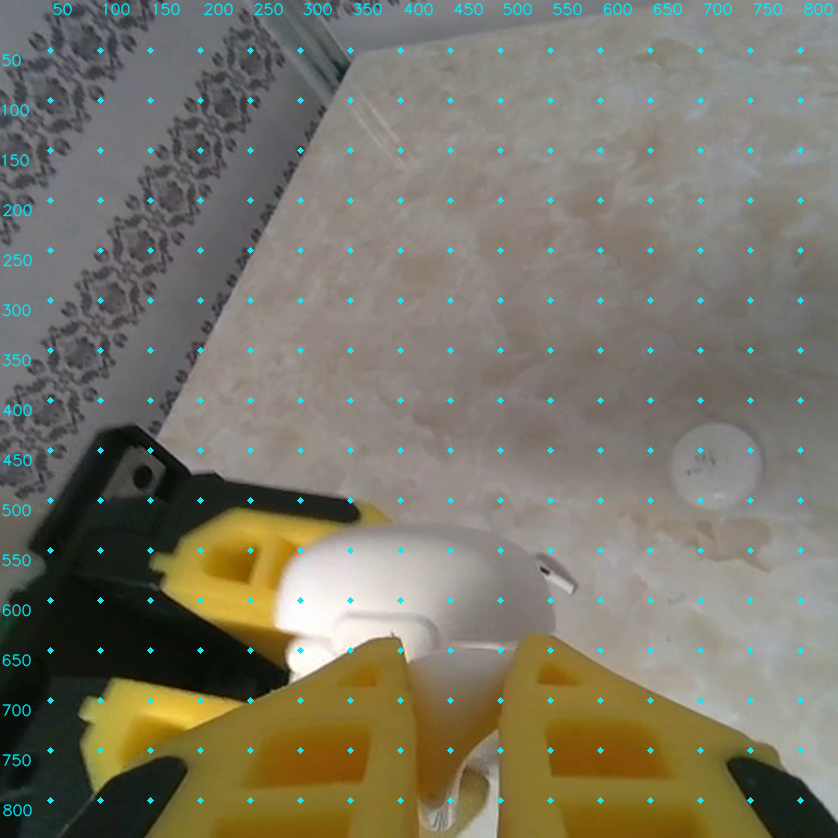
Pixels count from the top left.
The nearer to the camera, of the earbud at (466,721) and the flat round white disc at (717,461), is the earbud.
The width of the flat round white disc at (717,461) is 48 mm.
